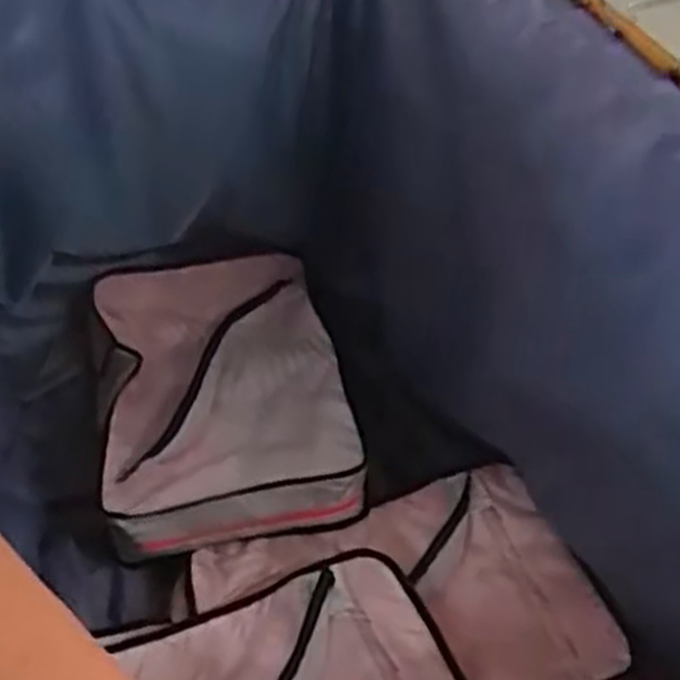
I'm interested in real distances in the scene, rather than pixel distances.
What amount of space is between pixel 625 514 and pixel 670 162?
0.373 metres

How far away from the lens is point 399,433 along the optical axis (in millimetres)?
1325

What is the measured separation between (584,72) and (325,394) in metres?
0.543

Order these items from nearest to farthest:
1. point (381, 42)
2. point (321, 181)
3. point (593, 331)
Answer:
point (593, 331) → point (381, 42) → point (321, 181)

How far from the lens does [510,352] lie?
114.5 cm

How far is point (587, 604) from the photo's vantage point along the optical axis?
1.092m

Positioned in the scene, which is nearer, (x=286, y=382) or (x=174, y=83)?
(x=174, y=83)

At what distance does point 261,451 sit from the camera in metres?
1.196

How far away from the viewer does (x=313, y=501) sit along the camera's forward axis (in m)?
1.162

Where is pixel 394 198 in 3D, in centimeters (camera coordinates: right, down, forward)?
(6.9, -17.9, 116.9)

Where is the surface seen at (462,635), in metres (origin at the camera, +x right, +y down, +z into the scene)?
(0.145, 0.351, 1.101)

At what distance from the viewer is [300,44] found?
111.8cm

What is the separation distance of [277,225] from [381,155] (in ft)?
0.648

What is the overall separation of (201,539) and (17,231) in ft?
1.516

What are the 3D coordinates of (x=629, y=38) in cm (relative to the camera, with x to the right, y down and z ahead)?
(27.5, -28.7, 88.2)

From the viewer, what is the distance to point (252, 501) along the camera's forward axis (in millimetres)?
1156

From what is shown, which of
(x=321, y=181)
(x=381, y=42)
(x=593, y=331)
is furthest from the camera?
(x=321, y=181)

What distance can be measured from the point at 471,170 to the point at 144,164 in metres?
0.419

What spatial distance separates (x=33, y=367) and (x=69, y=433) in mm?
132

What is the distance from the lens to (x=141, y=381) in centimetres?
131.1

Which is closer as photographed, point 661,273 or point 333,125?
point 661,273

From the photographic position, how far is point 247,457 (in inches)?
46.92

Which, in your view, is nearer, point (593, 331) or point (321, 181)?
point (593, 331)
